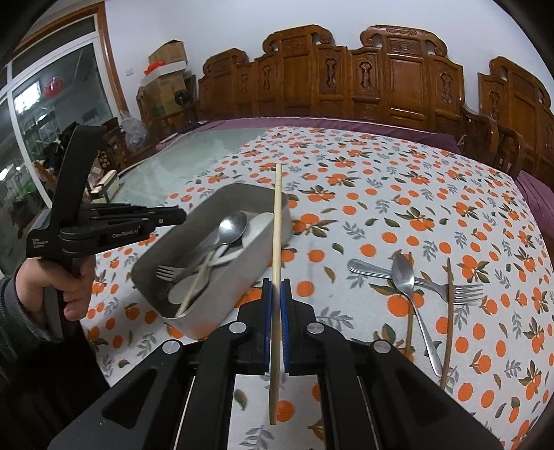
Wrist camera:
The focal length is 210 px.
What's the depth to the spot at pixel column 205, row 151 (centimeters)? Roughly is fine. Just the number.
66
What distance separates the spot at pixel column 177, row 184 from the camera (centimeters)? Roughly is fine. Just the number.
51
From the camera, how far is the spot at pixel column 175, row 248 (centimeters)? Roughly is fine. Just the number.
27
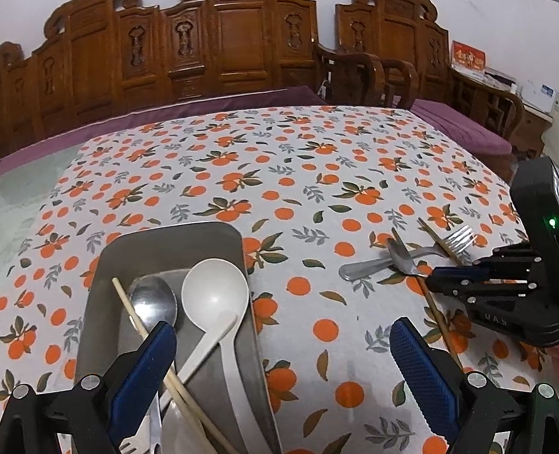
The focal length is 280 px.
What's the depth to the spot at pixel column 207, row 356 (centimeters)? Roughly is fine. Just the number.
19
What distance separates the spot at pixel column 177, row 13 from the camera (centimeters)? Roughly is fine. Just the number.
92
From the camera, how far is the spot at pixel column 437, row 335 (centimeters)? Roughly is fine. Just the number.
20
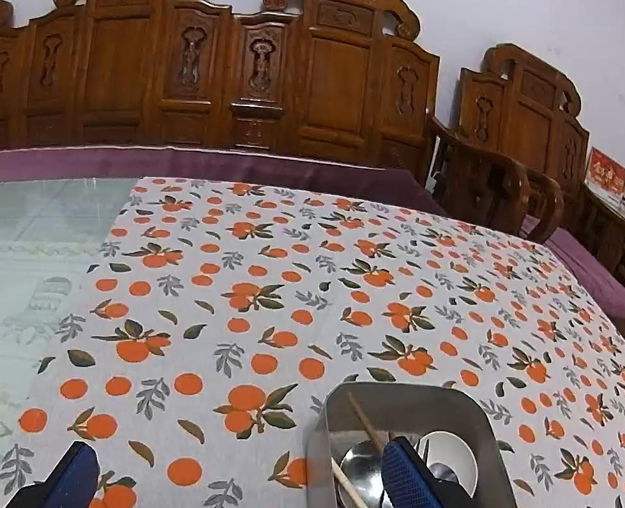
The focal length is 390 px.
What's the depth to the spot at pixel column 324, row 83 (centimeters)? Roughly is fine. Just the number.
121
What distance separates the spot at pixel column 110, row 382 from the camera (centimeters)? Roughly is fine. Just the number.
25
From the camera, how far is the spot at pixel column 62, row 220 (centimeters)? Roughly is fine. Just the number.
45
